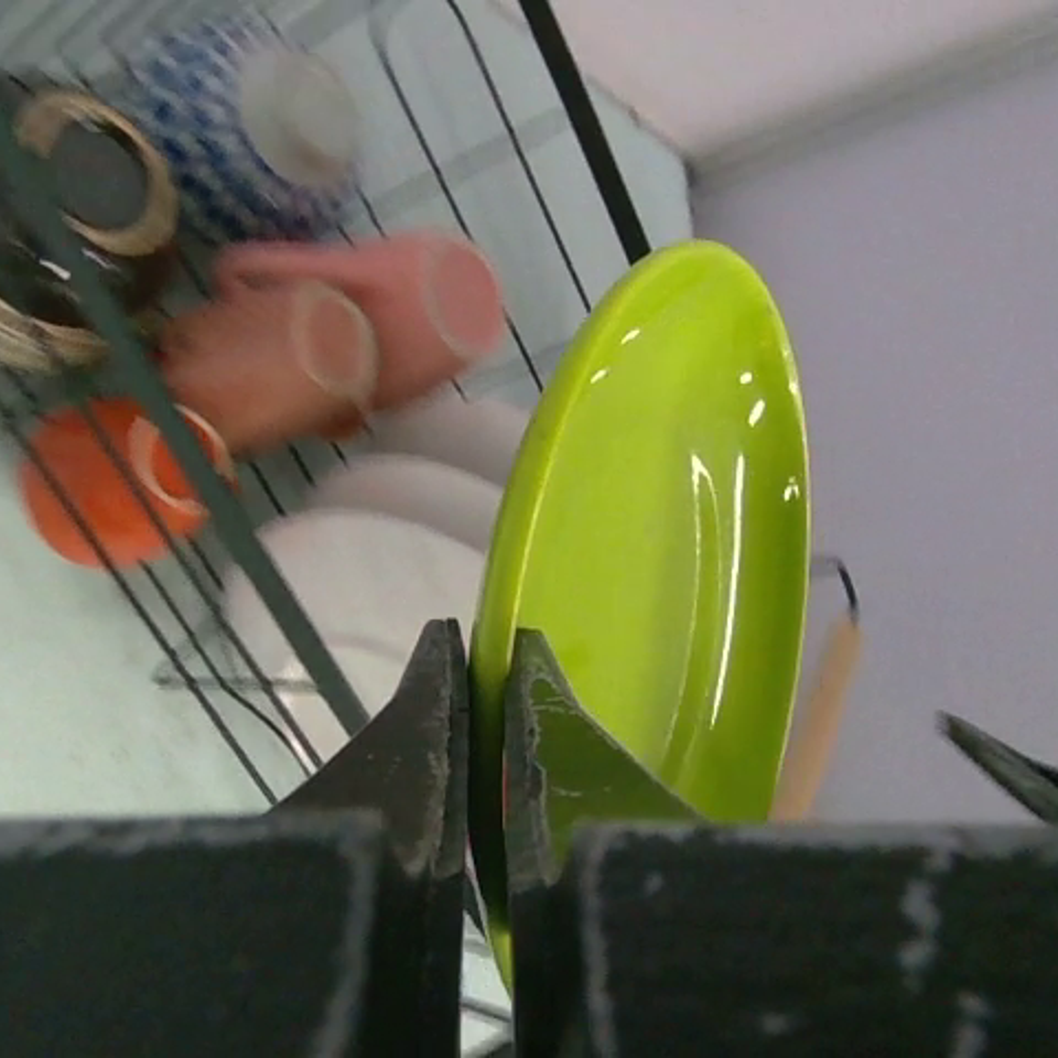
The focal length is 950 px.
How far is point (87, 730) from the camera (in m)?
0.381
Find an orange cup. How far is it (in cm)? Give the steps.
Position in the image: (65, 441)
Edges: (57, 414), (145, 559)
Size in the image = sqrt((145 - 57)**2 + (559 - 414)**2) = 170 px
Physical size ~ 6.1 cm
Depth = focal length * physical size / size in the image = 950 * 6.1 / 170 = 34.1 cm
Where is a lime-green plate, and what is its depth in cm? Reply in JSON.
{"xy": [649, 545], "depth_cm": 20.2}
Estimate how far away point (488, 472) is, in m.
0.381
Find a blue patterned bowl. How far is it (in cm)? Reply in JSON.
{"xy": [239, 104], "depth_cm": 40.5}
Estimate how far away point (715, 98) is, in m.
0.885
